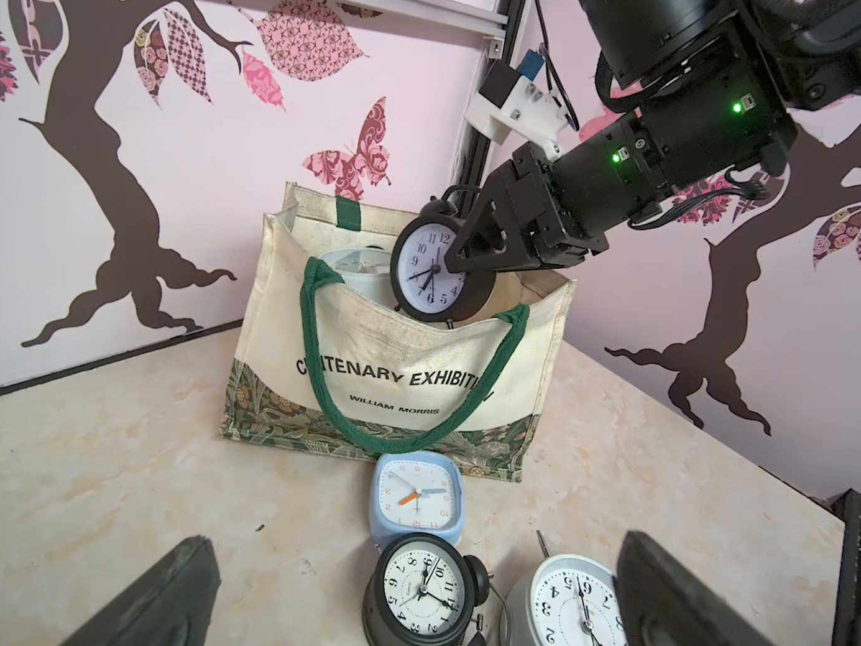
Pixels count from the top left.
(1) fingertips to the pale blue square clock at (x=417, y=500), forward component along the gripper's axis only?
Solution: 23.2 centimetres
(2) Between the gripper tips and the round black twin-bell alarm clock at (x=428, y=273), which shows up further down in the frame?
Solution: the gripper tips
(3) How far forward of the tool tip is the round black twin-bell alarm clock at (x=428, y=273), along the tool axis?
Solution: 28.3 centimetres
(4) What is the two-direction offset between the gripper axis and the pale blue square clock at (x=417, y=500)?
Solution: right 0.9 centimetres, down 24.4 centimetres
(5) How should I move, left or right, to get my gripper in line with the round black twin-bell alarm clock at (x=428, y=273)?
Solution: right
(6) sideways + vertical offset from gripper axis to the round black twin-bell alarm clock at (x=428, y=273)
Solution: right 1.7 centimetres, down 4.0 centimetres
